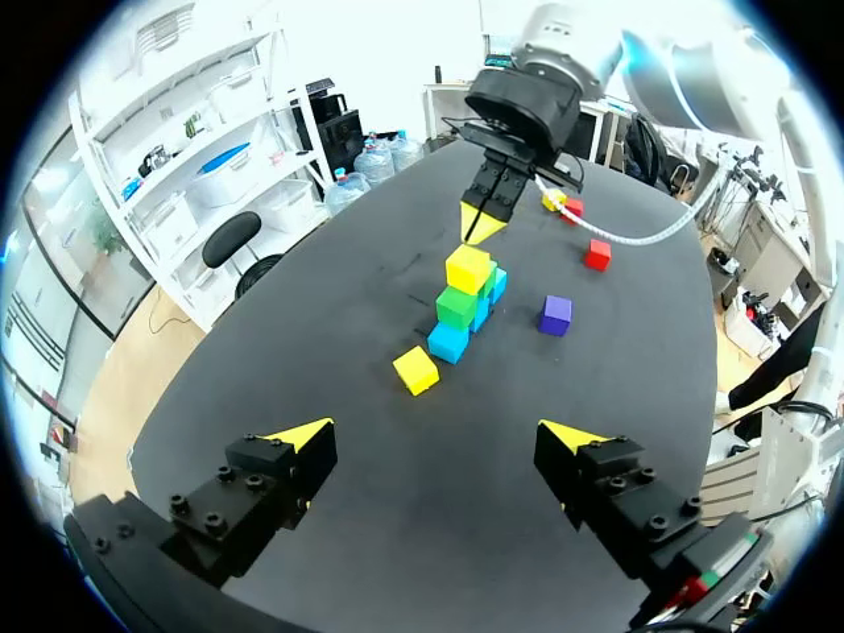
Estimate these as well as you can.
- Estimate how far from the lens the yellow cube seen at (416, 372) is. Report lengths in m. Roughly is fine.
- 0.25 metres.
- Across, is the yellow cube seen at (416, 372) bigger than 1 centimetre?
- Yes.
